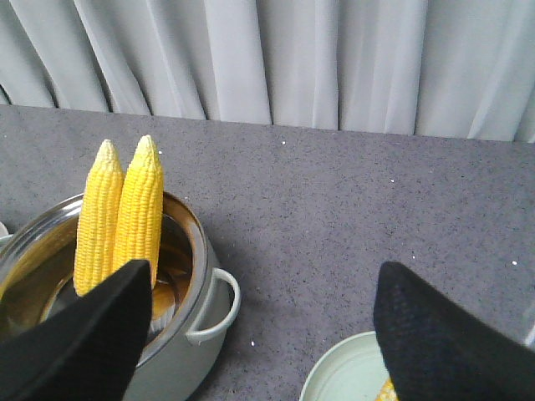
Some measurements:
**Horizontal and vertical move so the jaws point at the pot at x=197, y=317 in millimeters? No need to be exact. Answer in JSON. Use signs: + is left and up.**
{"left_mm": 62, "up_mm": -176}

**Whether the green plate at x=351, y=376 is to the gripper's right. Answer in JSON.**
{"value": true}

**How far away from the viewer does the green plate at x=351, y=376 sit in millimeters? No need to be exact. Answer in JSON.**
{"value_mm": 431}

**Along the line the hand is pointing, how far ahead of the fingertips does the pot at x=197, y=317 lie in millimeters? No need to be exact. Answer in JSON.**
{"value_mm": 210}

